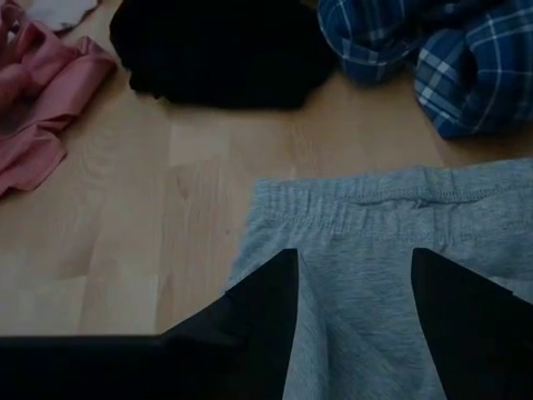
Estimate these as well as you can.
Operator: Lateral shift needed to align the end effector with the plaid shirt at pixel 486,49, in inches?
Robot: 3.0 in right
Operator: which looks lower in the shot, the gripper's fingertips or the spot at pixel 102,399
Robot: the spot at pixel 102,399
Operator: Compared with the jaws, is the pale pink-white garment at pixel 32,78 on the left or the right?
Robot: left
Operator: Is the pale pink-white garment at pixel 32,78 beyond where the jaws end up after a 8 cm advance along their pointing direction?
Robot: yes
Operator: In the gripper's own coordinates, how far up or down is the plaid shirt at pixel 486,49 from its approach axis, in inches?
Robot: 2.5 in up
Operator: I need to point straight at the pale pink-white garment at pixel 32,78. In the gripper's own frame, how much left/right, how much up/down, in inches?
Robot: 9.0 in left, then 1.9 in up
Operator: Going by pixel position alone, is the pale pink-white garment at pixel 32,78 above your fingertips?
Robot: yes
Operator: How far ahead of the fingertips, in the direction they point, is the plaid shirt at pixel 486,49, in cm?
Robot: about 10.7 cm
